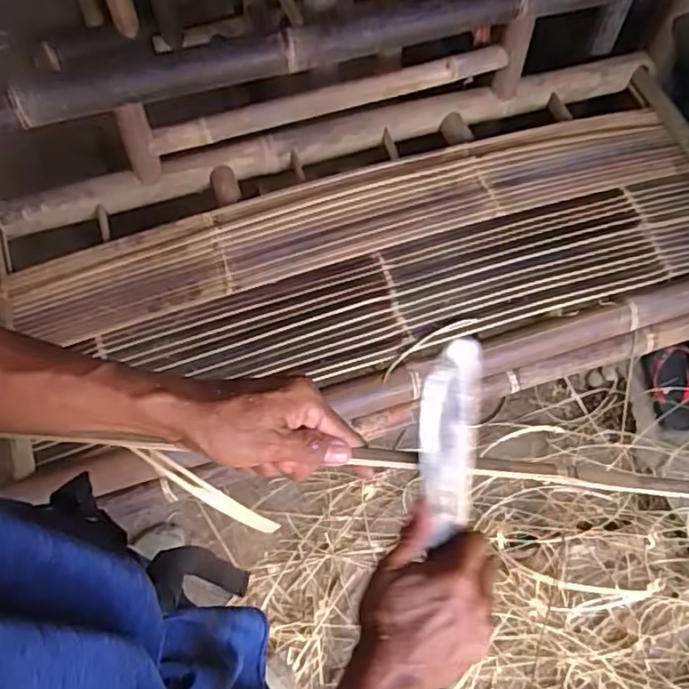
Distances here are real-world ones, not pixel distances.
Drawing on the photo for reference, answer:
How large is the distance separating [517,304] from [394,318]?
9.29 inches

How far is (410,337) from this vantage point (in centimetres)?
115.3

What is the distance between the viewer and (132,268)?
50.60 inches

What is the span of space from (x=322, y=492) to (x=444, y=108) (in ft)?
2.898

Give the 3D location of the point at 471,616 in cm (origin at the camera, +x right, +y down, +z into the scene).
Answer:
(9.1, 19.5, 41.0)

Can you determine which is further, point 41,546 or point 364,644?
point 364,644

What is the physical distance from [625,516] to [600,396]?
1.000 ft

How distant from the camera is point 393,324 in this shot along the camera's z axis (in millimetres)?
1176

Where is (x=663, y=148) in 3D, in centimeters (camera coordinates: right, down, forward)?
(67.3, -39.4, 136.3)

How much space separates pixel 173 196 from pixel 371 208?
17.07 inches

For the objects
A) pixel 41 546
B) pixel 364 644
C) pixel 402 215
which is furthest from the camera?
pixel 402 215

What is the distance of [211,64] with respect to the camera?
123.2 cm

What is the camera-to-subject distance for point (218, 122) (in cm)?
135.8

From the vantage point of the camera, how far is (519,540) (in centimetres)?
121.7

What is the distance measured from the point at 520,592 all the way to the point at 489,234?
718mm

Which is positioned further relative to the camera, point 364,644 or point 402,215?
point 402,215

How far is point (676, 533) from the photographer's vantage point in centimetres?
123.9

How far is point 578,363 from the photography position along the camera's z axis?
4.205 feet

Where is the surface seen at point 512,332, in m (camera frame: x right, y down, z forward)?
(0.319, -0.012, 1.176)

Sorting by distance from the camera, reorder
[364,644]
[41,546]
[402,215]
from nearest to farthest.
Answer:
[41,546]
[364,644]
[402,215]

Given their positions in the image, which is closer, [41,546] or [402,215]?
[41,546]

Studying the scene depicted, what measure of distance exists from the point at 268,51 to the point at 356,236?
14.17 inches

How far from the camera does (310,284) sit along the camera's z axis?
1248 millimetres
